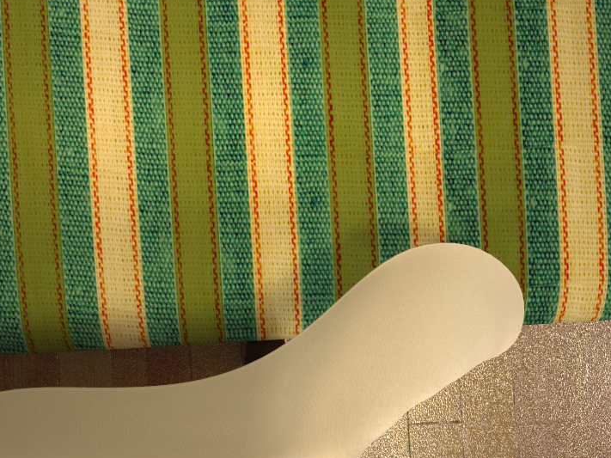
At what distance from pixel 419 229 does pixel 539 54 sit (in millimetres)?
257

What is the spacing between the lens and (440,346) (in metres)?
0.66

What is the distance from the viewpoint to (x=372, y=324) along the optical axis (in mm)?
664

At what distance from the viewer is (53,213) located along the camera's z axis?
2.98ft

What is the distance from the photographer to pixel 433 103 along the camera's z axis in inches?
36.9

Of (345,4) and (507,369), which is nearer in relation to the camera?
(345,4)

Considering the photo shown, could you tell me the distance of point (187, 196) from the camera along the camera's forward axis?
92 cm

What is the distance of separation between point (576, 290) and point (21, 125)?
2.32 feet

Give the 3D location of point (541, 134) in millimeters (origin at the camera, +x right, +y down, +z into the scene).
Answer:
(287, -115, 947)

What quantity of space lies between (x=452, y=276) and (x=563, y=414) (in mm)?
687

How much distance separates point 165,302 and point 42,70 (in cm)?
32

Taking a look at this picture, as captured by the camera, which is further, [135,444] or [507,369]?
[507,369]

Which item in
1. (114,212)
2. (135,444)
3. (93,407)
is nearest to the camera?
(135,444)

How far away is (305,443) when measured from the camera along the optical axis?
54 centimetres

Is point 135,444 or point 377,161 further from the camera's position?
point 377,161

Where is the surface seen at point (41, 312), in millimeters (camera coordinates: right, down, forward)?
(-322, 102, 914)

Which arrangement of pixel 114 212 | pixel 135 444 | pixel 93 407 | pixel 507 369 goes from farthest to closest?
pixel 507 369, pixel 114 212, pixel 93 407, pixel 135 444

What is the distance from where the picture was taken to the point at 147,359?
4.12 feet

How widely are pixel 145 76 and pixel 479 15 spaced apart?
41cm

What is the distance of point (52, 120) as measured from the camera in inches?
35.8

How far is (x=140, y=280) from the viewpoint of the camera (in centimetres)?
92

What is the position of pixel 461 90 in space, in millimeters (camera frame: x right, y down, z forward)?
(188, -168, 941)

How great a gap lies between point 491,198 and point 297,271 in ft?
0.83
